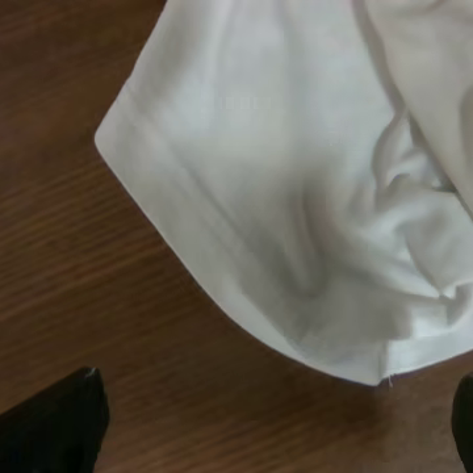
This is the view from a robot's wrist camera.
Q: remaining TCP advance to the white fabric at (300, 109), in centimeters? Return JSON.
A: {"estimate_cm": 7.0}
